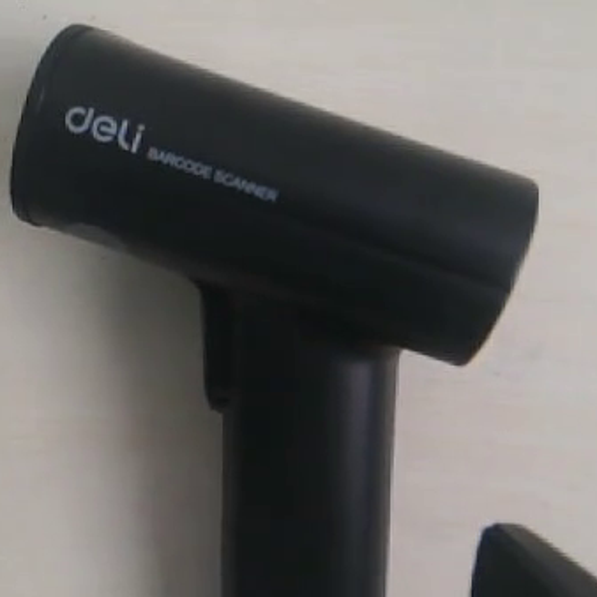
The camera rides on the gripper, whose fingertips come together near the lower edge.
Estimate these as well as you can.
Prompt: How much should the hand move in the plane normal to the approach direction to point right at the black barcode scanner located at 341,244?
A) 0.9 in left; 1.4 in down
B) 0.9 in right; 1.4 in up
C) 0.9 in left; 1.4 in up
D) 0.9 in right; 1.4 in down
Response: B) 0.9 in right; 1.4 in up

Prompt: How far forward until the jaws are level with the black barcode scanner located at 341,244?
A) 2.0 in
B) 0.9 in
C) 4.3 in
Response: A) 2.0 in

